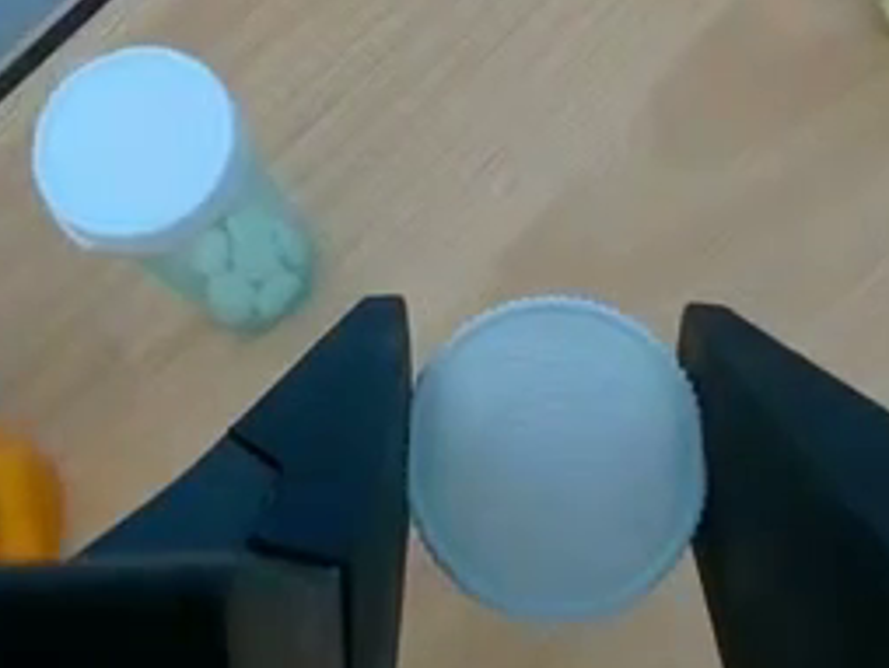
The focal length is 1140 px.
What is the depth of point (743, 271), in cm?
19.4
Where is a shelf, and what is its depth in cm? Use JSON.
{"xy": [491, 57], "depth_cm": 21.2}
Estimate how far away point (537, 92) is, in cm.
20.9
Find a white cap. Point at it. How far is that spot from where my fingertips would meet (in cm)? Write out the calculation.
Where the fingertips would meet: at (566, 369), depth ~ 11.0 cm
White cap: at (551, 449), depth ~ 9.4 cm
Forward = object depth - fingertip depth = 9.4 - 11.0 = -1.6 cm
Right of the fingertips ~ -0.3 cm
Down from the fingertips ~ 0.4 cm
Total distance = sqrt(forward**2 + right**2 + down**2) = sqrt((-1.6)**2 + (-0.3)**2 + 0.4**2) = 1.7 cm
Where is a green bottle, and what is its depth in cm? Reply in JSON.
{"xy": [173, 187], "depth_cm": 14.0}
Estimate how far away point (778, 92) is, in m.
0.20
